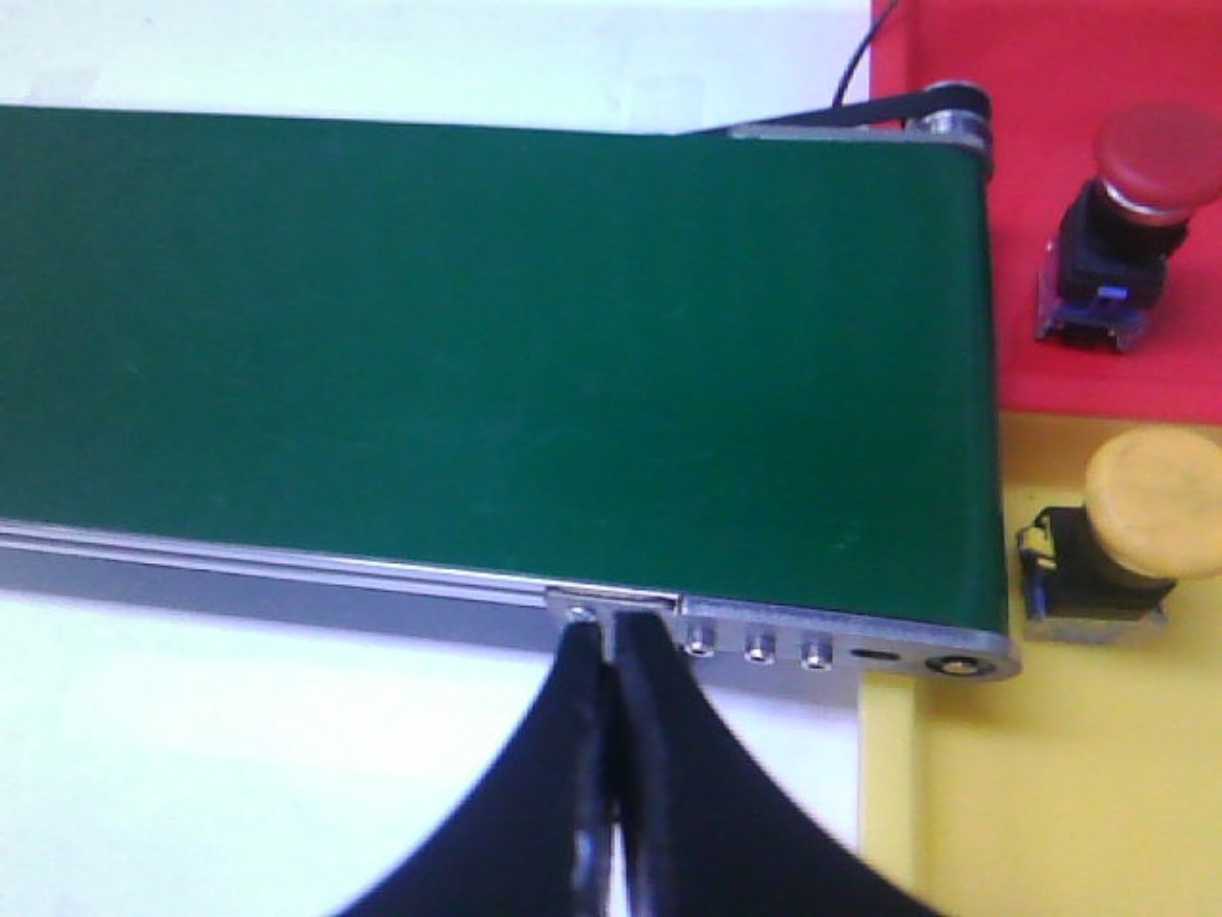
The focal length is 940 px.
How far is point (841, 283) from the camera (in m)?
0.266
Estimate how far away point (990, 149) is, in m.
0.290
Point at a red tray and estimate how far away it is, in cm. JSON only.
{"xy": [1058, 65], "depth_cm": 39.0}
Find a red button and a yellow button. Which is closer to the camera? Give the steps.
Red button: pixel (1156, 148), depth: about 26.7 cm
Yellow button: pixel (1156, 476), depth: about 22.2 cm
Depths: 22.2 < 26.7
Answer: yellow button
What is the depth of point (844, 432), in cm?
24.5
